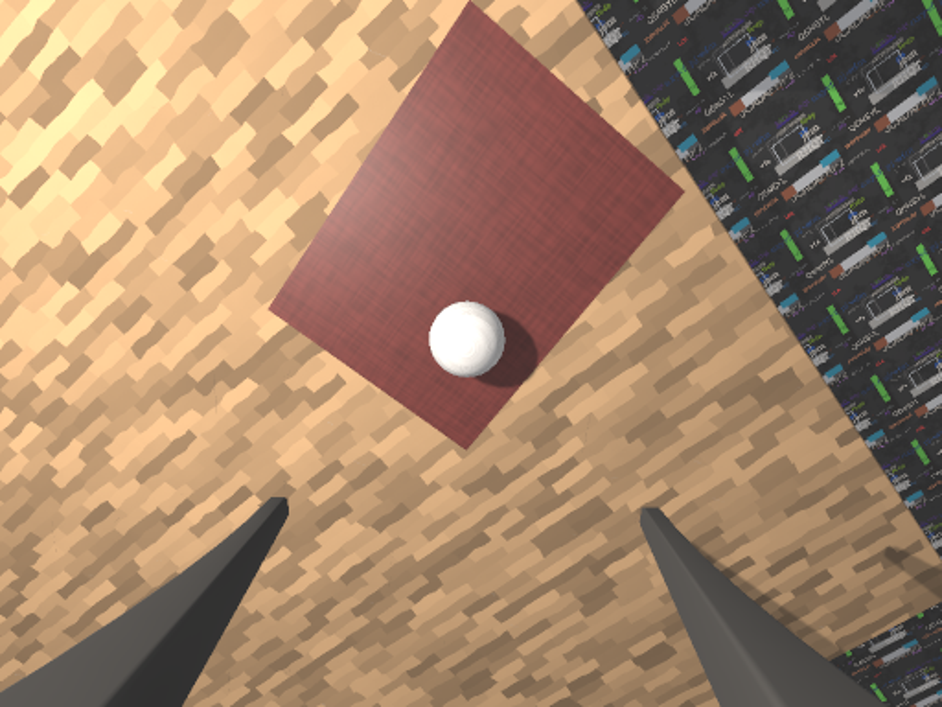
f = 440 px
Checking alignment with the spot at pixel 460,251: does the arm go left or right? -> left
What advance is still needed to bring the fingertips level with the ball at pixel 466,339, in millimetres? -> About 185 millimetres.
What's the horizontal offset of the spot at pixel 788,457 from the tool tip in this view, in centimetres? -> 27 centimetres right, roughly.
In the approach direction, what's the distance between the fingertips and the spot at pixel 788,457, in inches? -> 9 inches from the fingertips.
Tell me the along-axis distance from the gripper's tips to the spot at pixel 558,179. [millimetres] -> 247 millimetres in the pointing direction.
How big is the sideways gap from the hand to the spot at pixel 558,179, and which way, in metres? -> Roughly 0.06 metres right for the spot at pixel 558,179.
